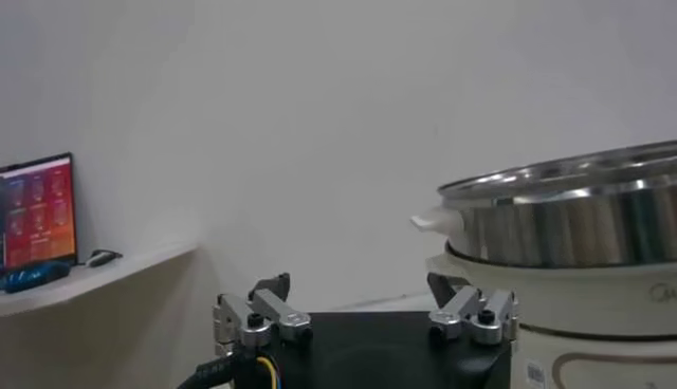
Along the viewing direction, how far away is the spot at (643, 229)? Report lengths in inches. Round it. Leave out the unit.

10

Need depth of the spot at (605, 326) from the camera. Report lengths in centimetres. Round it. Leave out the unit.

26

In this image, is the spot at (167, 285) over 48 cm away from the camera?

yes

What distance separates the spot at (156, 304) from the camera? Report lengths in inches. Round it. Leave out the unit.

31

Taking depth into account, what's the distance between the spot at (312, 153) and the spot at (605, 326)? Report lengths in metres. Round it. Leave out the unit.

0.56

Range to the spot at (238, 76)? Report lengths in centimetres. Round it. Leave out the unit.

73

